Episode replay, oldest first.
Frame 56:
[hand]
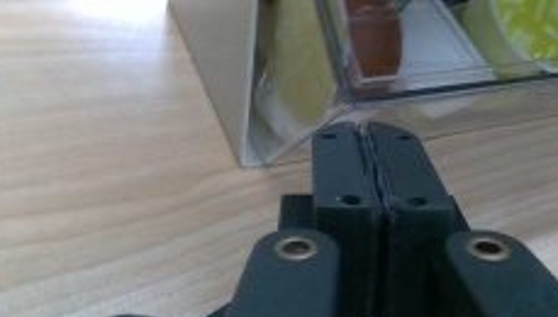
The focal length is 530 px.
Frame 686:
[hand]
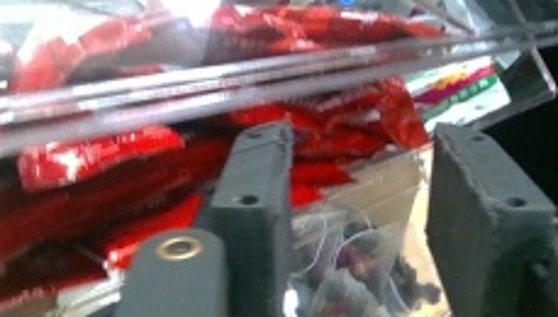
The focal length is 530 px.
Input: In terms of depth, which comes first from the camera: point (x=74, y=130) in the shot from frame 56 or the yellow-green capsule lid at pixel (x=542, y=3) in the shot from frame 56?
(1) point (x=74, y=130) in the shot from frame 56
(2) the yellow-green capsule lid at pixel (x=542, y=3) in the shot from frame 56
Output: (2)
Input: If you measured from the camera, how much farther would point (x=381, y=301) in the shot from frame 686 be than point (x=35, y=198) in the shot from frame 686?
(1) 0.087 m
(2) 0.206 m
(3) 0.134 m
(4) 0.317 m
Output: (2)
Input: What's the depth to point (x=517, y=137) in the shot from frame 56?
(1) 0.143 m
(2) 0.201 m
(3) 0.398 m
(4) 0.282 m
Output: (4)
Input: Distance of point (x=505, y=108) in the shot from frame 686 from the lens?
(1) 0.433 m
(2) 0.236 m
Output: (2)
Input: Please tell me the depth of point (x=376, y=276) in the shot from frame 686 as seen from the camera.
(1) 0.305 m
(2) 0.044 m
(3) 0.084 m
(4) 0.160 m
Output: (1)
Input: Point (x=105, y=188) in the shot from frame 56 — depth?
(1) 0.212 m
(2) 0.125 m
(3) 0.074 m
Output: (1)
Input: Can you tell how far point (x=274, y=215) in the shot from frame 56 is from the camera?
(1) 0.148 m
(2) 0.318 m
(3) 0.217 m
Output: (3)
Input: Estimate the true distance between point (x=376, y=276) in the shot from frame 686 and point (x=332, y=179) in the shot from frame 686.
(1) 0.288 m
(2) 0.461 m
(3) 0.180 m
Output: (3)
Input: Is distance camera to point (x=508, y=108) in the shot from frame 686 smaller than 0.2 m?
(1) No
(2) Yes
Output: (1)
